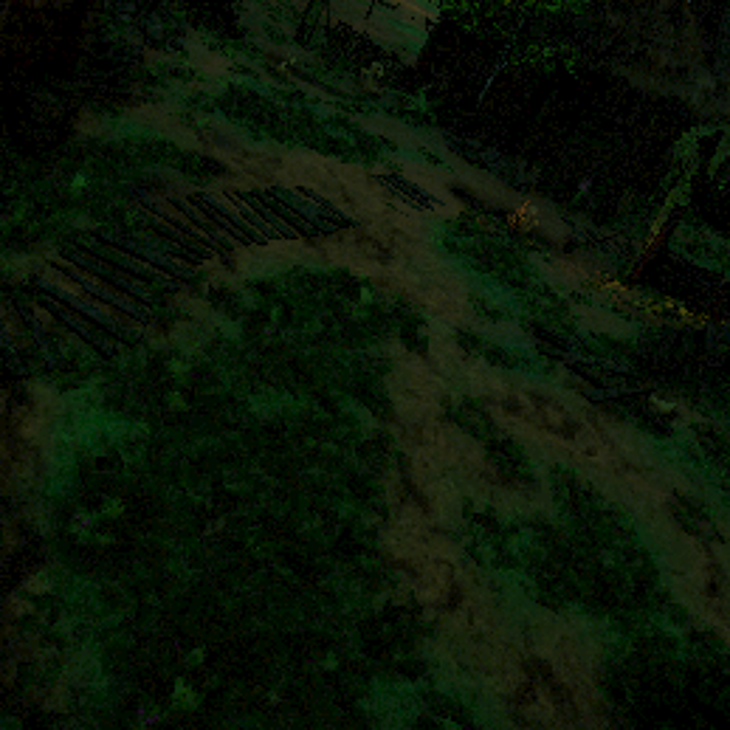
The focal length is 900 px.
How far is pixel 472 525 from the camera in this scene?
11177mm

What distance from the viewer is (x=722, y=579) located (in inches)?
517

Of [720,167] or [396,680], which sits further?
[720,167]

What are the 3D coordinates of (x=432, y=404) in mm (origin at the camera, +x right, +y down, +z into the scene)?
(840, 429, 12558)

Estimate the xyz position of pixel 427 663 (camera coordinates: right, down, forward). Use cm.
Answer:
(51, 269, 934)

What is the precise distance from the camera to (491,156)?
24170mm

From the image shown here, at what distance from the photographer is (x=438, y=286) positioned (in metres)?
16.0

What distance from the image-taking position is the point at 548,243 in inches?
818

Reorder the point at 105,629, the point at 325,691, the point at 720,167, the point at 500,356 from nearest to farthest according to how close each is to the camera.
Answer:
the point at 105,629 → the point at 325,691 → the point at 500,356 → the point at 720,167

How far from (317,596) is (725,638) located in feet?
18.8

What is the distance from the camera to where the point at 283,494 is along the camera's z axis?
9854 millimetres

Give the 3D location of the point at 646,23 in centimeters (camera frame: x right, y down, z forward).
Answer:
(855, -1047, 2718)

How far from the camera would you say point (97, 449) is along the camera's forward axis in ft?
29.3

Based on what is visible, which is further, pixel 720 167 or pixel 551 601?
pixel 720 167

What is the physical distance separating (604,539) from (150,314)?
6.26 m

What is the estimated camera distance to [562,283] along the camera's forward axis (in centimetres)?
1879

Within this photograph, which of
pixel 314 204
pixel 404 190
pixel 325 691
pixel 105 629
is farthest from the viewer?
pixel 404 190

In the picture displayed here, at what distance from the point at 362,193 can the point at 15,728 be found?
41.2 feet

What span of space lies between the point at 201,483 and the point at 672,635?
19.1 ft

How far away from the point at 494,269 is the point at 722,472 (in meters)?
5.18

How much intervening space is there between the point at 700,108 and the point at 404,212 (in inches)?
613

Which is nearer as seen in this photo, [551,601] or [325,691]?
[325,691]

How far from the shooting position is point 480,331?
49.9 feet
